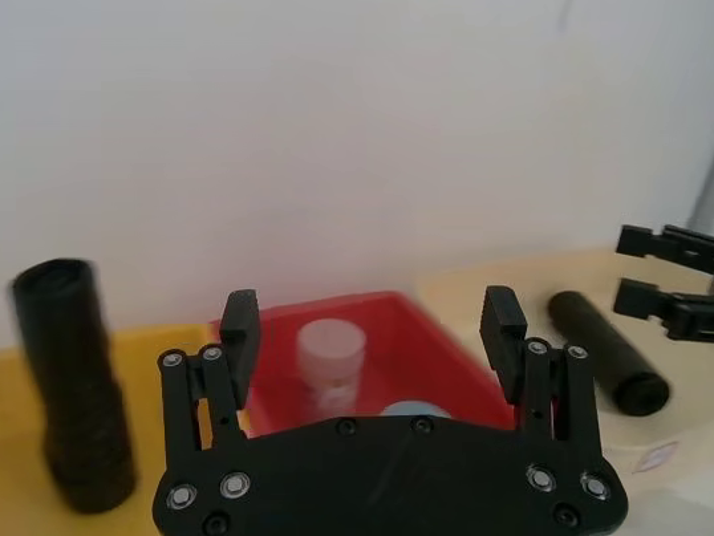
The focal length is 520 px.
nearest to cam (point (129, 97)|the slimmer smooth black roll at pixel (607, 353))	Point (129, 97).
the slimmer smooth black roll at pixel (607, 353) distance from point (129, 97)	49 cm.
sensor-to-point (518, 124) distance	56 cm.
